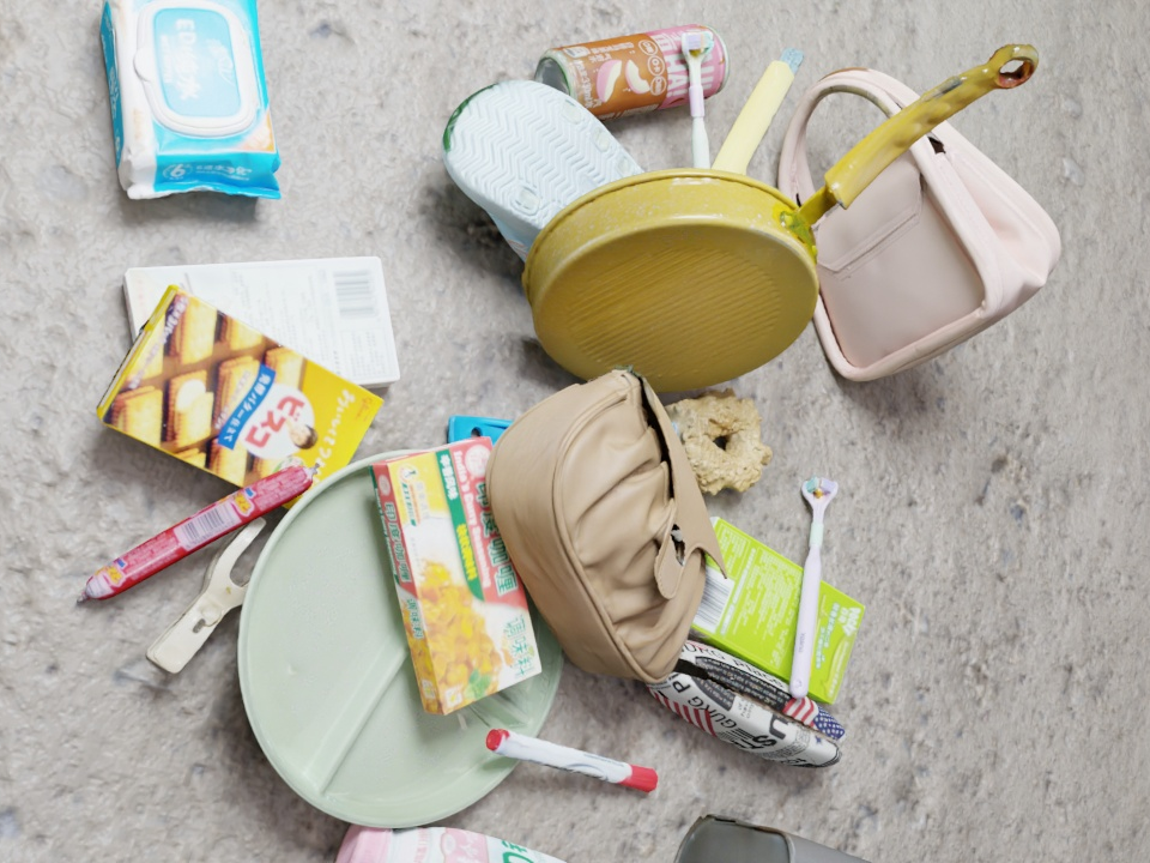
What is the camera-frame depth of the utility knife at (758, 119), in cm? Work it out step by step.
Edge pixels: (790, 48), (727, 171)
Real size across the line of sight ≈ 11.4 cm
Apparent size = sqrt((790 - 727)^2 + (171 - 48)^2) = 138 px
Focal length ≈ 1100 px
Depth = focal length * real size / apparent size = 1100 * 11.4 / 138 = 90.9 cm
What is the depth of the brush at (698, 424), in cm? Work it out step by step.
Edge pixels: (447, 440), (758, 410)
Real size across the line of sight ≈ 22.6 cm
Apparent size = sqrt((758 - 447)^2 + (440 - 410)^2) = 312 px
Depth = focal length * real size / apparent size = 1100 * 22.6 / 312 = 79.7 cm
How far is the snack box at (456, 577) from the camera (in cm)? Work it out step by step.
Edge pixels: (428, 451), (484, 698)
Real size across the line of sight ≈ 15.6 cm
Apparent size = sqrt((484 - 428)^2 + (698 - 451)^2) = 253 px
Depth = focal length * real size / apparent size = 1100 * 15.6 / 253 = 67.8 cm
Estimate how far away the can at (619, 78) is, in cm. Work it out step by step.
Edge pixels: (534, 79), (725, 45)
Real size across the line of sight ≈ 14.7 cm
Apparent size = sqrt((725 - 534)^2 + (79 - 45)^2) = 194 px
Depth = focal length * real size / apparent size = 1100 * 14.7 / 194 = 83.4 cm
